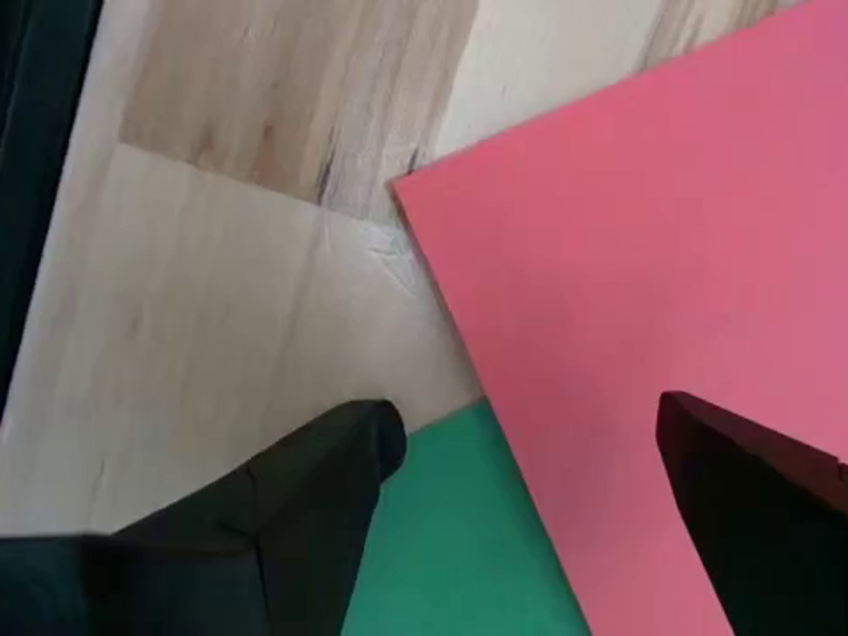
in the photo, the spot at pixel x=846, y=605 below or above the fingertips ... below
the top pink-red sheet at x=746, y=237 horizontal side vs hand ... right
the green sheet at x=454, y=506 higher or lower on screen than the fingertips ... lower
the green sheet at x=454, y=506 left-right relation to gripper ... left
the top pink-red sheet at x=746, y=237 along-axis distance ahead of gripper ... 23 millimetres
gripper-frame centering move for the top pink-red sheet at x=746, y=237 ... 47 millimetres right; 30 millimetres up
